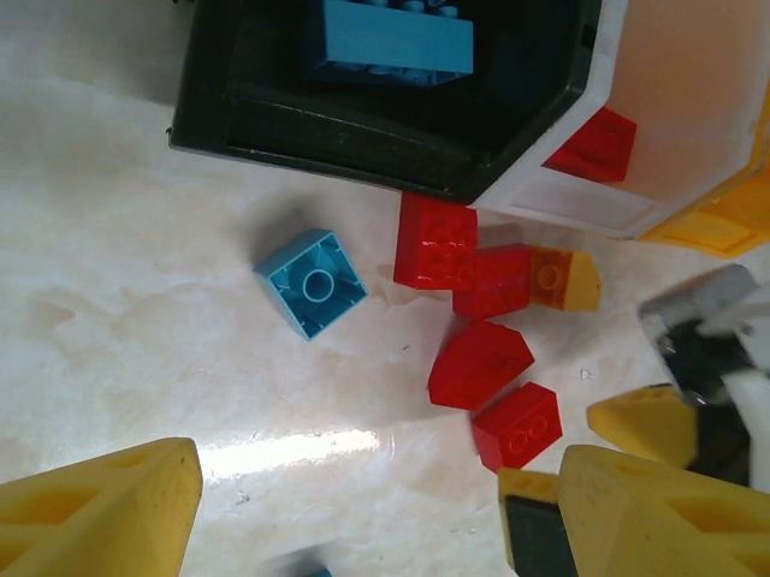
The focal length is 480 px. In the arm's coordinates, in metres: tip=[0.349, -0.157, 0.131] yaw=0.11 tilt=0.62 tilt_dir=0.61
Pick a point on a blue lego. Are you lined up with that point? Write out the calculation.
Blue lego: pixel (311, 283)
Going straight down, the gripper lands at: (227, 334)
Error right in the picture ~ 0.029 m
Error up in the picture ~ 0.021 m
Picture right, in the arm's axes = (cos(yaw), sin(yaw)) = (cos(0.11), sin(0.11)) = (0.994, 0.110)
Picture up, in the arm's axes = (-sin(yaw), cos(yaw)) = (-0.110, 0.994)
Move = error right * picture right + error up * picture up = 0.029 * (0.994, 0.110) + 0.021 * (-0.110, 0.994) = (0.027, 0.024) m
Target = tip + move = (0.349, -0.157) + (0.027, 0.024) = (0.376, -0.133) m
Distance to move = sqrt(0.027**2 + 0.024**2) = 0.036 m
Lined up (within 0.02 m)? 0.036 >= 0.02, so no
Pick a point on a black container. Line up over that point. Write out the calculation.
Black container: pixel (361, 138)
Going straight down, the gripper lands at: (227, 334)
Error right in the picture ~ 0.037 m
Error up in the picture ~ 0.074 m
Picture right, in the arm's axes = (cos(yaw), sin(yaw)) = (cos(0.11), sin(0.11)) = (0.994, 0.110)
Picture up, in the arm's axes = (-sin(yaw), cos(yaw)) = (-0.110, 0.994)
Move = error right * picture right + error up * picture up = 0.037 * (0.994, 0.110) + 0.074 * (-0.110, 0.994) = (0.029, 0.078) m
Target = tip + move = (0.349, -0.157) + (0.029, 0.078) = (0.378, -0.079) m
Distance to move = sqrt(0.029**2 + 0.078**2) = 0.083 m
Lined up before moving (within 0.02 m)? 0.083 >= 0.02, so no
